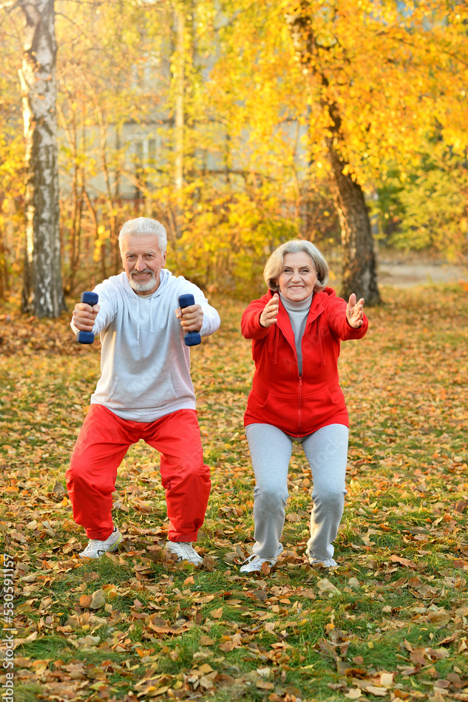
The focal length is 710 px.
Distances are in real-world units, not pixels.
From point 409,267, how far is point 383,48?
14.5 meters

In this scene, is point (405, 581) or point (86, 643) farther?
point (405, 581)

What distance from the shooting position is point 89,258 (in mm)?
14245

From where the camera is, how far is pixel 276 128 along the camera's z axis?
1898 cm

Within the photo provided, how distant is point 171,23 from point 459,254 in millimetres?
10957

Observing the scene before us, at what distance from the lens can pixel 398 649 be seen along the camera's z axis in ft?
10.9

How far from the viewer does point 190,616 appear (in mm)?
3590

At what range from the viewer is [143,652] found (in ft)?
10.6

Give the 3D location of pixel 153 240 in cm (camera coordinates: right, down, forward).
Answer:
(-44, -61, 393)

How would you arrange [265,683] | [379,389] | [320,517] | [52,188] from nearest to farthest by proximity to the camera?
[265,683], [320,517], [379,389], [52,188]

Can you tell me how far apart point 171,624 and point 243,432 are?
3597 millimetres

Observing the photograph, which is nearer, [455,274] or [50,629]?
[50,629]

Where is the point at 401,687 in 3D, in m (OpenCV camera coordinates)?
(0.71, 1.44, 3.04)

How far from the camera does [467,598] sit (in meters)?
3.84

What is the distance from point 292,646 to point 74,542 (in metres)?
1.63

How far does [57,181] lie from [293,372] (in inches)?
342

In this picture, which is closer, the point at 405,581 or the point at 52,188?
the point at 405,581

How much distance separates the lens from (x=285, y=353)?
3928 millimetres

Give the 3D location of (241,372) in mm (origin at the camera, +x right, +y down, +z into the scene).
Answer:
(101, 289, 9764)

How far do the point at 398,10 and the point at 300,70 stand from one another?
7.46 feet

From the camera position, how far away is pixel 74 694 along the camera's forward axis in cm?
293

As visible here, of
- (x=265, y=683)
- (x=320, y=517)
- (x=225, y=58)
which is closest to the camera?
(x=265, y=683)

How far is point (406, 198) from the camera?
23.1 meters
